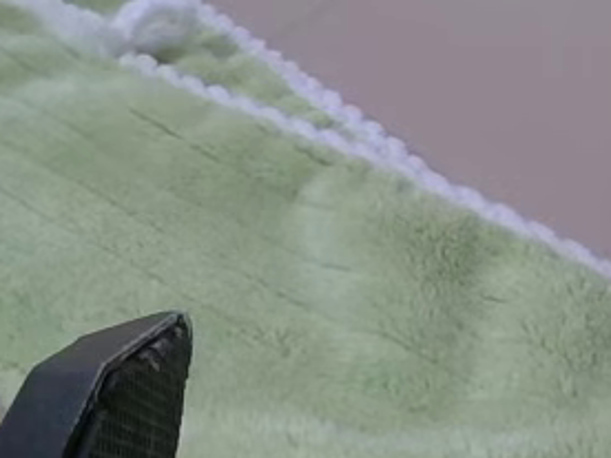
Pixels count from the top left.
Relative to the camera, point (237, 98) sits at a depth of 228 millimetres.
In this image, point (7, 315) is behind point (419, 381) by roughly 28 millimetres.
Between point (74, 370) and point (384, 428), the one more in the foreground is point (74, 370).
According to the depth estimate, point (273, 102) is 239 millimetres from the camera.
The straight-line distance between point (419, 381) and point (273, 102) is 102 millimetres.
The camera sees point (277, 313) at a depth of 183 millimetres.
